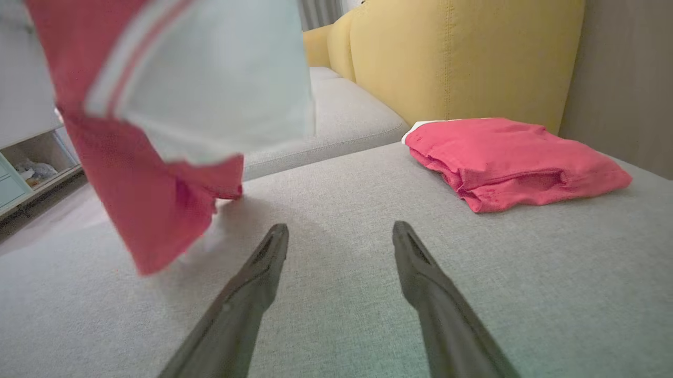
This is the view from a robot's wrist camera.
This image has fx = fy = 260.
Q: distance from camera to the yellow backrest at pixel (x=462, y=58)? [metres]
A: 0.488 m.
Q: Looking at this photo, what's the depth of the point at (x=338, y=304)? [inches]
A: 7.3 in.
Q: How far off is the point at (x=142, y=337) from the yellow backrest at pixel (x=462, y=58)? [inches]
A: 24.6 in.
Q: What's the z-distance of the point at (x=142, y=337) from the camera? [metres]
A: 0.194 m.
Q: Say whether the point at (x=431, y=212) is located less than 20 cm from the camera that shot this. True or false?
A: False.
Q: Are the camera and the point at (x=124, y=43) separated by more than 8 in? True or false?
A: False.
